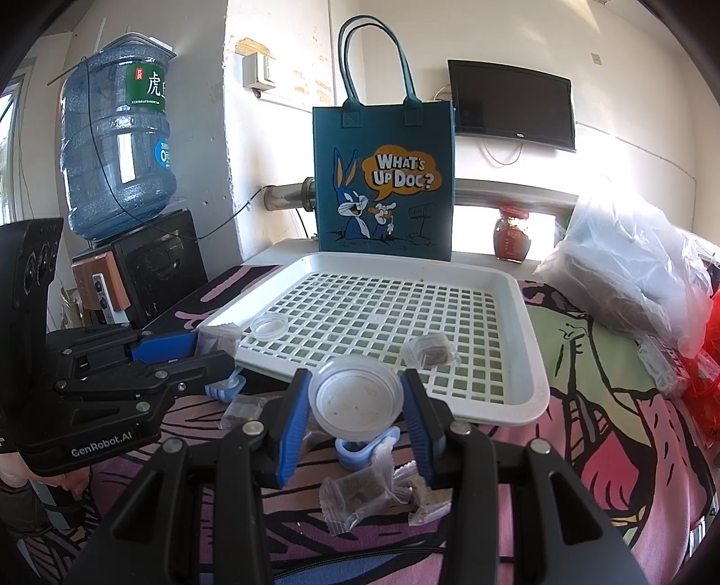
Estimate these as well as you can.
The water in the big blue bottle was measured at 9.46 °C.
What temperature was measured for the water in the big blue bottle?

The water in the big blue bottle was measured at 9.46 °C.

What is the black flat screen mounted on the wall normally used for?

Watching videos or TV

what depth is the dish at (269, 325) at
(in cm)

28.6

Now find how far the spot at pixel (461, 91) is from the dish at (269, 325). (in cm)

151.5

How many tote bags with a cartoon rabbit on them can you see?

Just one

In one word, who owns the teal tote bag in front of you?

Unknown

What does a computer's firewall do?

Blocks unwanted network traffic

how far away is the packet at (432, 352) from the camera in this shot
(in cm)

21.4

